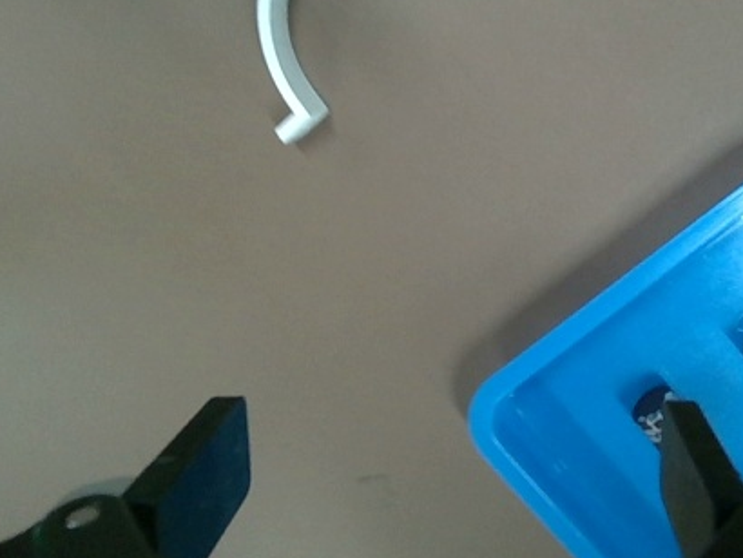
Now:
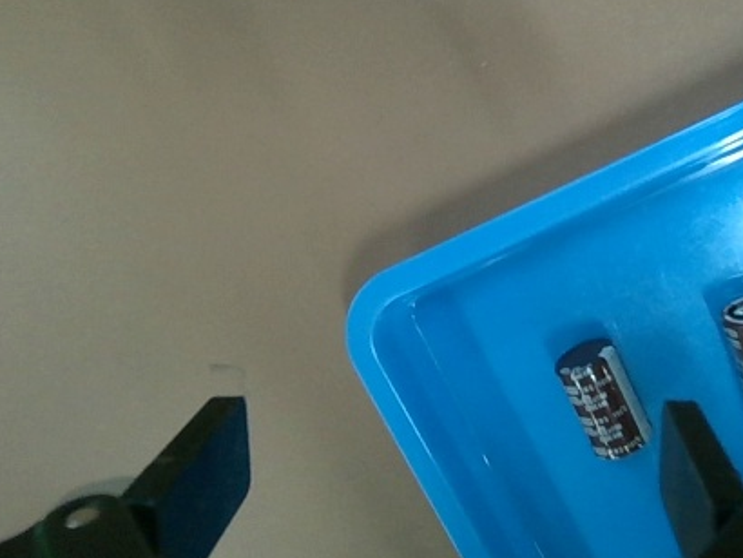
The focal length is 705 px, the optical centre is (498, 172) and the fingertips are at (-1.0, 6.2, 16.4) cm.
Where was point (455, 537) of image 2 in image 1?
out of view
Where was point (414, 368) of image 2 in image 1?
[526, 444]
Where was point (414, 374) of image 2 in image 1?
[527, 448]
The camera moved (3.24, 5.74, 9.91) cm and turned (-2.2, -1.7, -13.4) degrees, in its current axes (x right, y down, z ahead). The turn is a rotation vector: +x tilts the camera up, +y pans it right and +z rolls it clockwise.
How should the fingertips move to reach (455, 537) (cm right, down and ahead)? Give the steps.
Same point in image 1: out of view, so can't triangulate
Estimated depth ≈ 33.2 cm
Right of the camera = (x − centre x) × depth ÷ focal length = (455 − 498) × 33.2 ÷ 705 = -2.0 cm
Down from the camera = (y − centre y) × depth ÷ focal length = (537 − 172) × 33.2 ÷ 705 = 17.2 cm
From the fingertips = (right, down, depth) − fingertips = (-2.0, 17.2, 33.2) − (-1.0, 6.2, 16.4) = (-1.0, 11.0, 16.8) cm
If I closed now, would that point be between the fingertips? no
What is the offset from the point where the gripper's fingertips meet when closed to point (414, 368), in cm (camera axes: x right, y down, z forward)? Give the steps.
Same point in image 1: (526, 444)
Lens distortion: small
Corrected for the turn = (526, 444) rotated by (2.2, 1.7, 13.4) degrees = (486, 415)
Parallax in x = 486 − 414 = 72 px
Pixels from centre = 486 − 498 = -12 px
Depth = (focal length × move right − pixels from centre × move ahead) ÷ parallax = (705 × 3.24 − (-12) × 9.91) ÷ 72 = (2284.2 − (-118.92)) ÷ 72 = 2403.12 ÷ 72 = 33.4 cm
Right of the camera = (x − centre x) × depth ÷ focal length = (414 − 498) × 33.4 ÷ 705 = -4.0 cm
Down from the camera = (y − centre y) × depth ÷ focal length = (368 − 172) × 33.4 ÷ 705 = 9.3 cm
From the fingertips = (right, down, depth) − fingertips = (-4.0, 9.3, 33.4) − (-1.0, 6.2, 16.4) = (-3.0, 3.1, 17.0) cm
If I closed now, would that point be between the fingertips? no
